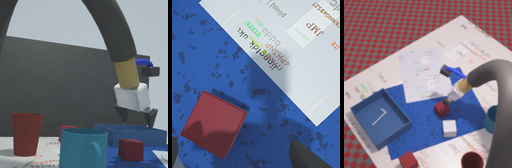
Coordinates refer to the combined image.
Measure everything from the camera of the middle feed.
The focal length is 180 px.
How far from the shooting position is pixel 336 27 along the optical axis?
0.713 feet

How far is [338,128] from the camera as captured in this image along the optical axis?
19.9 cm

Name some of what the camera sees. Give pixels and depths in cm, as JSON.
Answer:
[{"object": "block", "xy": [214, 124], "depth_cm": 15.5}]

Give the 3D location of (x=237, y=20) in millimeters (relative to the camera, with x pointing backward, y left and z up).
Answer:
(-220, 23, 80)

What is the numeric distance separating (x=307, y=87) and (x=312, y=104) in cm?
1.9

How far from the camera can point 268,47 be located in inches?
8.43

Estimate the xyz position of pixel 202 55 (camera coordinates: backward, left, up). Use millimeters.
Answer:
(-214, 67, 35)

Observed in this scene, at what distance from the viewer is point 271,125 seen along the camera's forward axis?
0.200m

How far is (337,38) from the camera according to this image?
0.706 feet

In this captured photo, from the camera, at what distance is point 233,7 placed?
0.223 metres

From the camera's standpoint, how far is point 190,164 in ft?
0.635

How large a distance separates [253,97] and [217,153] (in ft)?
0.252

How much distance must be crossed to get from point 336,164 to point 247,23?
0.188 metres

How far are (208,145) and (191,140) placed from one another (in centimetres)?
1.6

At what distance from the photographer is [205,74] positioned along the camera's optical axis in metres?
0.210
